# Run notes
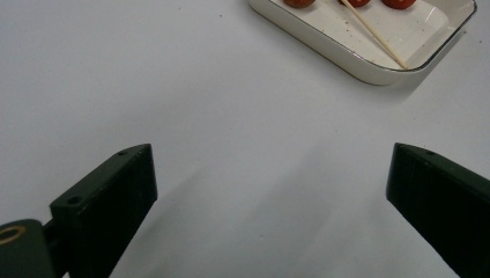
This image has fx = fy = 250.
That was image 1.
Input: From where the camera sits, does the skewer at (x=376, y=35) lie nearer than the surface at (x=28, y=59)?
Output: nope
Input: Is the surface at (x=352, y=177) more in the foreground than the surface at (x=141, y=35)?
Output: yep
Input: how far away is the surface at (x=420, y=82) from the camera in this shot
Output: 17.1 cm
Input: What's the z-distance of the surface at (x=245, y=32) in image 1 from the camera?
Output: 18.2 cm
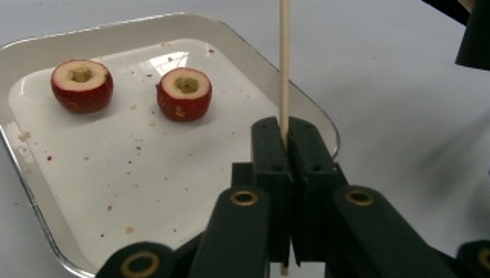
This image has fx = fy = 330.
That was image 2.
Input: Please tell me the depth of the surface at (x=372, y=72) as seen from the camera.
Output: 27.8 cm
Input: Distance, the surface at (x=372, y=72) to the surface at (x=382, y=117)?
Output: 5.6 cm
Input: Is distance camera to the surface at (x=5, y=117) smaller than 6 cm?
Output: nope
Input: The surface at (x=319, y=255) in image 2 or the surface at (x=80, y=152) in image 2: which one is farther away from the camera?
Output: the surface at (x=80, y=152) in image 2
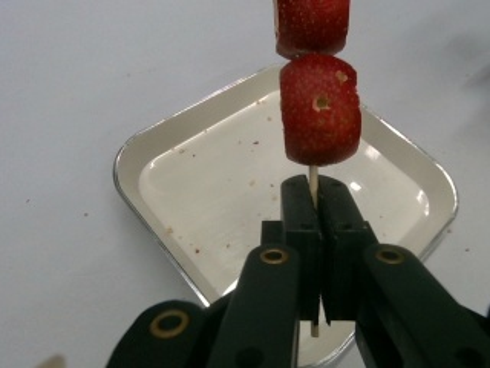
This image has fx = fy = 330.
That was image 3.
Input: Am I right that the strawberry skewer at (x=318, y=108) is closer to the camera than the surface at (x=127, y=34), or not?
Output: yep
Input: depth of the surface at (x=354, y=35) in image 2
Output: 31.5 cm
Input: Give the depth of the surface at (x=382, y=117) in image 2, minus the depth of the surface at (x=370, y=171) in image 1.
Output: 10.9 cm
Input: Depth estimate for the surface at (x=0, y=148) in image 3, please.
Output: 20.6 cm
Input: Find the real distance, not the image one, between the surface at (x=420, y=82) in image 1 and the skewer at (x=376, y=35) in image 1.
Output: 4.8 cm
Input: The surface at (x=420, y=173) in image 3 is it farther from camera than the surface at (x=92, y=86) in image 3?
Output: nope
